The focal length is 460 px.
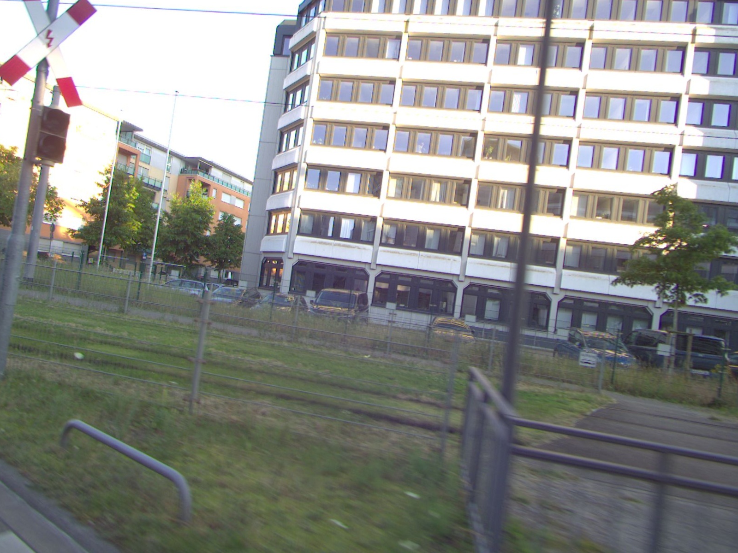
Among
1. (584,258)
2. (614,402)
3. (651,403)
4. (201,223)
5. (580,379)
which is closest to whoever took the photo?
(614,402)

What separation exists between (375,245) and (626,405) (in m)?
22.3

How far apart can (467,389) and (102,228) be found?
27.5 meters

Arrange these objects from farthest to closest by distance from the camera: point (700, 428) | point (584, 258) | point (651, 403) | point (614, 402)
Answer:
point (584, 258), point (651, 403), point (614, 402), point (700, 428)

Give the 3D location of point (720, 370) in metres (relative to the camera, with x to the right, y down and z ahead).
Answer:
(10.52, 2.72, 14.20)

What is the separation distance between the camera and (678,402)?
12.4 metres

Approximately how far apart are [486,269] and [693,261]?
53.2 ft

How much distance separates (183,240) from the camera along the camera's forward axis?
33.3 metres

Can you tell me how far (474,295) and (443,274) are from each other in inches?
94.2

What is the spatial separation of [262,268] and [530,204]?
34.1 meters

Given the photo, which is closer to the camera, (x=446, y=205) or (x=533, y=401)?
(x=533, y=401)

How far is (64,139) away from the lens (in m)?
4.86

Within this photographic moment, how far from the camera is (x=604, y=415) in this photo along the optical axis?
343 inches

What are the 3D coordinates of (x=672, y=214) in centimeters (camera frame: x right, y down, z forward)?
(936, -183, 1469)

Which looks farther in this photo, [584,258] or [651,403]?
[584,258]

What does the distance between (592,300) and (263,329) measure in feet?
80.5

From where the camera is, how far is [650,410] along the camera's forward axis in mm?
10224

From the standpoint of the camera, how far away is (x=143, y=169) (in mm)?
58646

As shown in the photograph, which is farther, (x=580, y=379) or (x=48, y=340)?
(x=580, y=379)

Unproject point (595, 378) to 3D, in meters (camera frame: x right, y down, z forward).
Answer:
(6.38, 2.78, 13.16)

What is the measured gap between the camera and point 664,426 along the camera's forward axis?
8537mm

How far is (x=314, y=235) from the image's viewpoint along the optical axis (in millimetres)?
32516

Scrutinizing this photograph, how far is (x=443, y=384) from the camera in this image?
903cm
